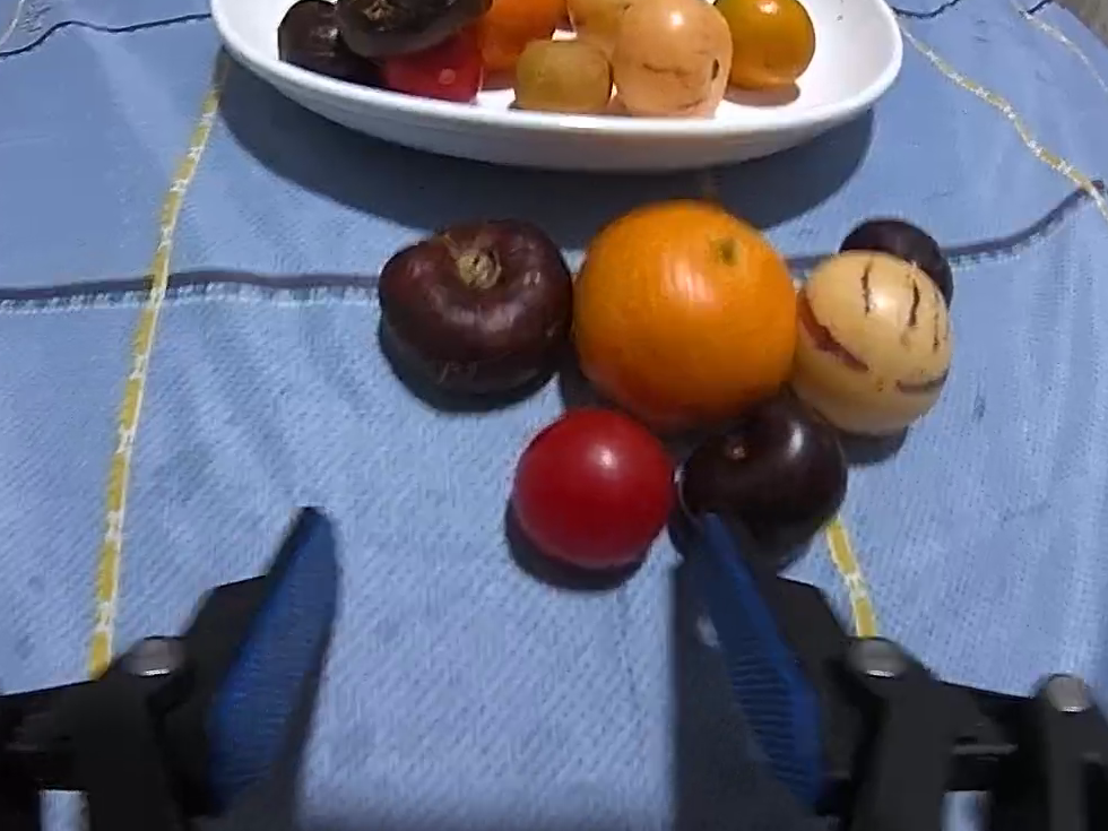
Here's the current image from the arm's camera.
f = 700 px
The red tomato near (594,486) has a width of 0.03 meters.
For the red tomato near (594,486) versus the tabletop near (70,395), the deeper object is the tabletop.
